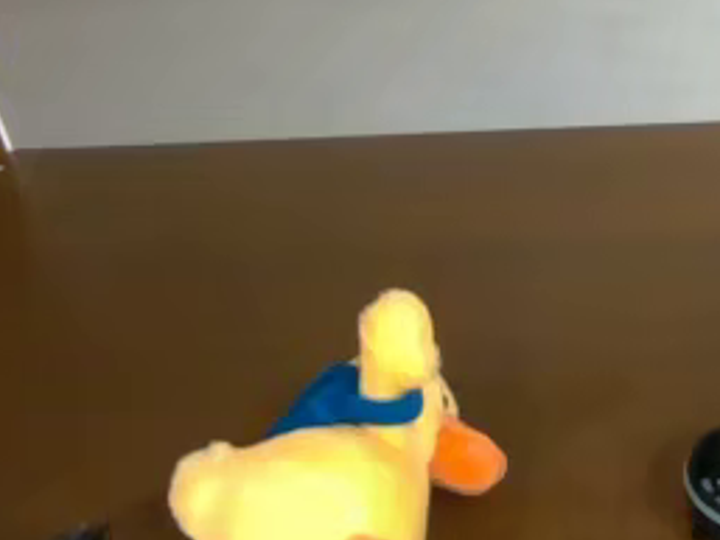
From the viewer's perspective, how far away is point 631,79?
1.919 feet

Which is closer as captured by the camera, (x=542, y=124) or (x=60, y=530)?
(x=60, y=530)

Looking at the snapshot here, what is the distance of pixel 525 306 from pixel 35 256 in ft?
1.057

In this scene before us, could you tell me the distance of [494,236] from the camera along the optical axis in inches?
20.05

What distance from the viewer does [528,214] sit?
1.718 ft

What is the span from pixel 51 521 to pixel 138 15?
41.0 cm

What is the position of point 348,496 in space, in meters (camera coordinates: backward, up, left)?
(-0.281, -0.068, 0.002)

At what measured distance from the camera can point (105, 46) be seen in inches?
28.07

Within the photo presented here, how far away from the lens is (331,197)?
23.51 inches

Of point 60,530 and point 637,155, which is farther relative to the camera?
point 637,155

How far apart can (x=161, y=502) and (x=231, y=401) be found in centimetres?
6.1

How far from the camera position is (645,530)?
1.012 feet

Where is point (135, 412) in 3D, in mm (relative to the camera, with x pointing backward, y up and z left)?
(-444, -64, 97)

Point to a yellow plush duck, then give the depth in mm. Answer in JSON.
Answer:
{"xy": [334, 516], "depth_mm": 278}

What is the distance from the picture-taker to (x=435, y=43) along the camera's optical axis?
24.41 inches

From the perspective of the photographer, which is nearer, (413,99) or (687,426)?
(687,426)

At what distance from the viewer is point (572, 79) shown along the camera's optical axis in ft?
1.966

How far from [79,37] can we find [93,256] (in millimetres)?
206
